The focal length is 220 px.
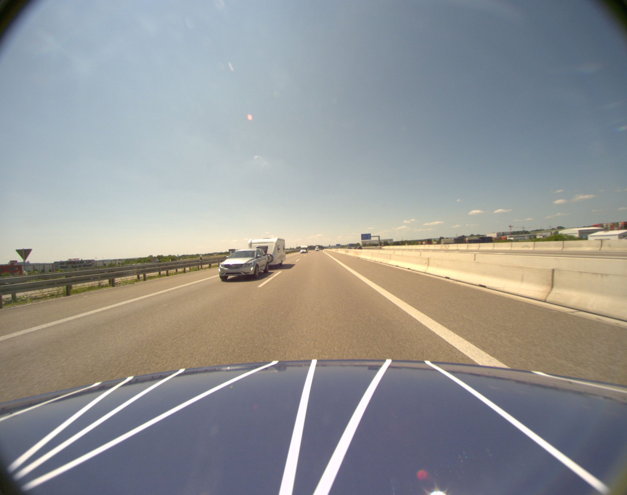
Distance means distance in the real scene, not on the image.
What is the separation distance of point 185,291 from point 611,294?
1232 cm

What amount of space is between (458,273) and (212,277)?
1327 centimetres

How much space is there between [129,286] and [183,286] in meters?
3.37

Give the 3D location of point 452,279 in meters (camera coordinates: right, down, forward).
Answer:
(5.64, 1.21, 9.02)

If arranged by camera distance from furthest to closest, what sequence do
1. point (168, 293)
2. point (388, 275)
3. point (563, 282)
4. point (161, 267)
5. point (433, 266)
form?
point (161, 267)
point (388, 275)
point (433, 266)
point (168, 293)
point (563, 282)

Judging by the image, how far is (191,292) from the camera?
30.2 ft

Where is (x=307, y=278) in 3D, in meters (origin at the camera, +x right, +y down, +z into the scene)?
(-0.42, 1.54, 12.01)

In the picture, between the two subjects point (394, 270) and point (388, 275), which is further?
point (394, 270)

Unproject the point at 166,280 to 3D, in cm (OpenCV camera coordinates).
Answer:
(-911, 185, 1354)

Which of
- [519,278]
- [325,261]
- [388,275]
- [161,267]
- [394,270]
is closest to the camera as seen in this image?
[519,278]

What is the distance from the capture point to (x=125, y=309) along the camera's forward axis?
6727 millimetres

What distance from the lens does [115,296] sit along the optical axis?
8904 mm

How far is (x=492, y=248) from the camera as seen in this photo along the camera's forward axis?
36.6m

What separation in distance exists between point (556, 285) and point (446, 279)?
4.24 meters

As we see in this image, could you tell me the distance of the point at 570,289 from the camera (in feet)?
15.9

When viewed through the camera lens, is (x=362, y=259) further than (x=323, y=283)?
Yes

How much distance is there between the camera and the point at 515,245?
106 ft

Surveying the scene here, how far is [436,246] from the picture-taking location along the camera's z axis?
56.7 metres

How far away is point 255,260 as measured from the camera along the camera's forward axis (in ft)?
39.8

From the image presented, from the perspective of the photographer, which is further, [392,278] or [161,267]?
[161,267]

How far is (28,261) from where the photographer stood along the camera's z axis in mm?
19793

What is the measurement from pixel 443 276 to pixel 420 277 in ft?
4.34

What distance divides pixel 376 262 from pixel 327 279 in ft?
34.5
